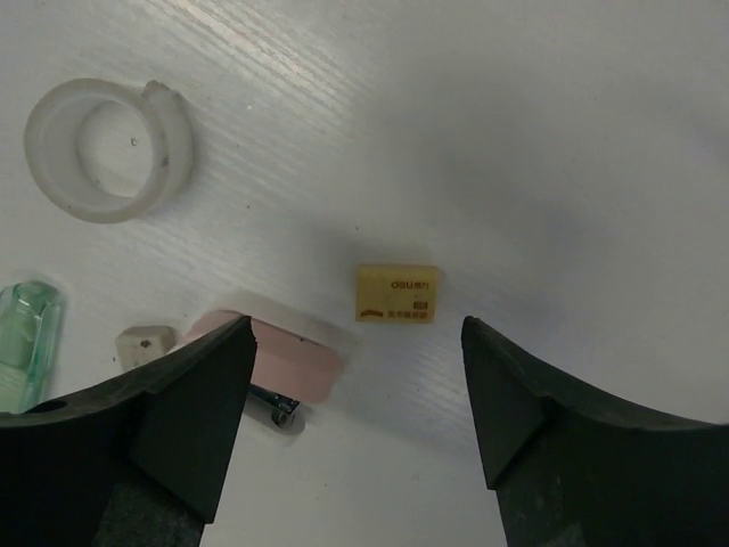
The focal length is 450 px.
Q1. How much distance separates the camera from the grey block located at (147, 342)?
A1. 190mm.

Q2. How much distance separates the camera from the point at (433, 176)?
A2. 173mm.

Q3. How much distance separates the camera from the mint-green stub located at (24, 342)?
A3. 190mm.

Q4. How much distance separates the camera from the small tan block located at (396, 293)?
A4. 178mm.

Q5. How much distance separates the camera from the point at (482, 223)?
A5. 179mm.

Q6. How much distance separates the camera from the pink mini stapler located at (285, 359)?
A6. 176mm.

